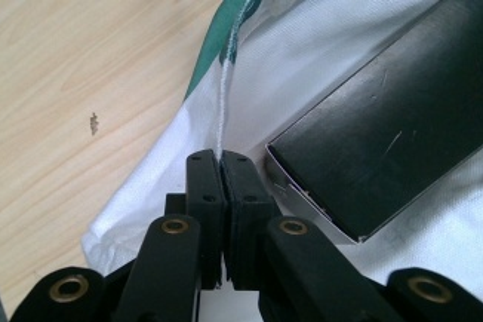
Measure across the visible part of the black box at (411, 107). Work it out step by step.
Physical size ≈ 4.7 cm
Edges: (371, 59), (457, 162)
Size in pixels = √((457 - 371)² + (162 - 59)²) = 134 px
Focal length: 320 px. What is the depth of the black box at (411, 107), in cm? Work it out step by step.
Depth = focal length × physical size / size in pixels = 320 × 4.7 / 134 = 11.2 cm
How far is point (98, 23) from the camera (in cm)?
23.4
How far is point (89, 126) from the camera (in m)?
0.217
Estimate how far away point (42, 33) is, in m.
0.245
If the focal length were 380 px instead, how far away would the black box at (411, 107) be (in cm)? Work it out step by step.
Depth = focal length × physical size / size in pixels = 380 × 4.7 / 134 = 13.3 cm
